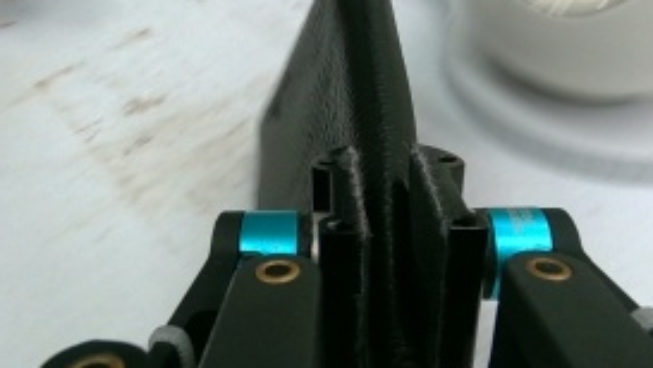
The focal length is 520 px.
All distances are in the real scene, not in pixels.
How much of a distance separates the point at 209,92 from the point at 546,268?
23.7 cm

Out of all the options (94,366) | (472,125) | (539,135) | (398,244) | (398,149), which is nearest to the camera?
(94,366)

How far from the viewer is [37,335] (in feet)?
0.640

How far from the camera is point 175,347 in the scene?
0.229 feet

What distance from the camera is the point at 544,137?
0.217 m

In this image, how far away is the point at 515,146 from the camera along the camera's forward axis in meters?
0.229

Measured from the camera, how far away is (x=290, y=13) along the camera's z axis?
13.16 inches

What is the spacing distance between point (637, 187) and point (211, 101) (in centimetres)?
20.7

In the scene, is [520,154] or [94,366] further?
[520,154]

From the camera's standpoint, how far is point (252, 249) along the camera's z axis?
0.306 ft

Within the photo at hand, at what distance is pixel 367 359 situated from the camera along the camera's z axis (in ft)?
0.314

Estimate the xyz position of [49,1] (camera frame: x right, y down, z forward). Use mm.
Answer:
(-201, -132, 390)

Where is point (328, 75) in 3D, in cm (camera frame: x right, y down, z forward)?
(0.1, -3.5, 17.1)

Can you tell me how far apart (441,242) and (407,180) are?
0.030 m

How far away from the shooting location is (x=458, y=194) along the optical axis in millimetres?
97

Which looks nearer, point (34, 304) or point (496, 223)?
point (496, 223)

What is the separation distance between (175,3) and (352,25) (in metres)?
0.236
